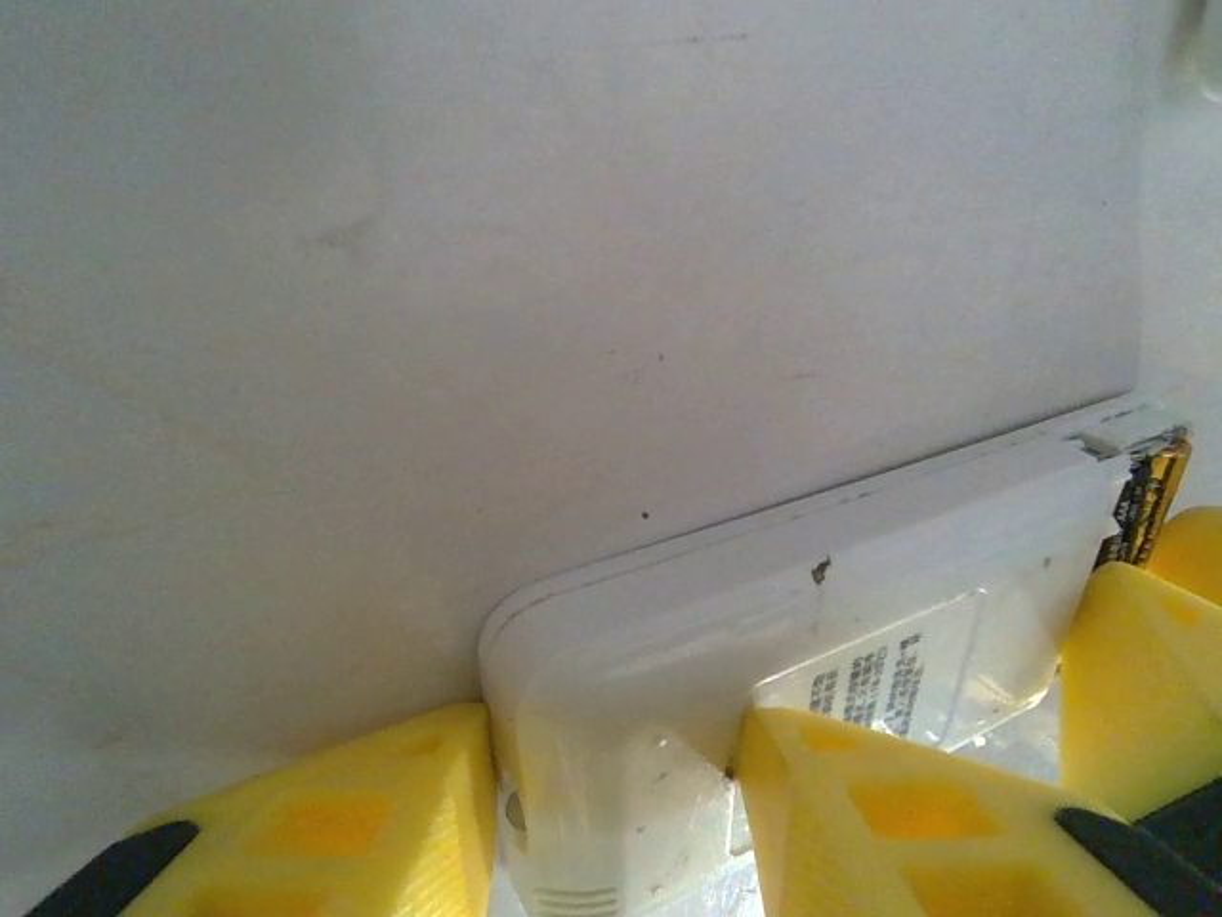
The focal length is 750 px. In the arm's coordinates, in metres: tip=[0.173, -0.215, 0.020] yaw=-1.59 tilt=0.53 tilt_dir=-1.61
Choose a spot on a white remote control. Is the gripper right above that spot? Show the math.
White remote control: at (802, 593)
Going straight down, the gripper lands at: (624, 737)
Gap right in the image ≈ 0.020 m
Gap up in the image ≈ 0.019 m
Image right, in the arm's axes = (cos(yaw), sin(yaw)) = (cos(-1.59), sin(-1.59)) = (-0.019, -1.000)
Image up, in the arm's axes = (-sin(yaw), cos(yaw)) = (1.000, -0.019)
Move = gap right * image right + gap up * image up = 0.020 * (-0.019, -1.000) + 0.019 * (1.000, -0.019) = (0.019, -0.020) m
Goal = tip + move = (0.173, -0.215) + (0.019, -0.020) = (0.192, -0.235) m
Distance to move = sqrt(0.019^2 + (-0.020)^2) = 0.028 m
Lined up (within 0.02 m)? 0.028 >= 0.02, so no
